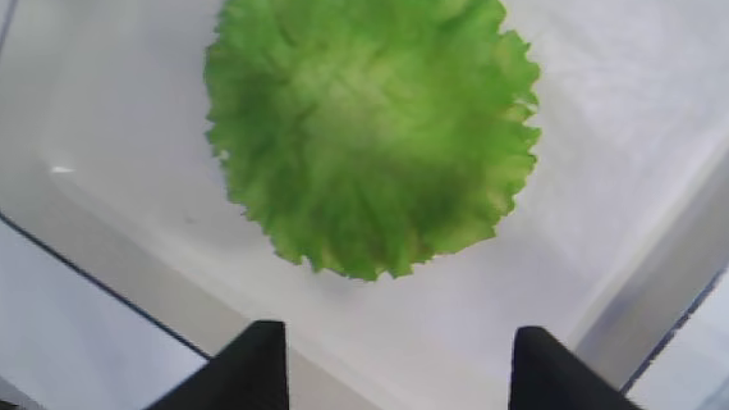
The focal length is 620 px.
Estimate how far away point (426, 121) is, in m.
0.207
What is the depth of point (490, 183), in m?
0.208
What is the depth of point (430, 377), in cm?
24.9
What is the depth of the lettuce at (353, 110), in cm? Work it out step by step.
Actual span: about 11.3 cm
Edges: (211, 110), (535, 110)
Span in pixels = 535 - 211 = 324 px
Distance from the camera = focal length * actual span / span in pixels = 620 * 11.3 / 324 = 21.6 cm
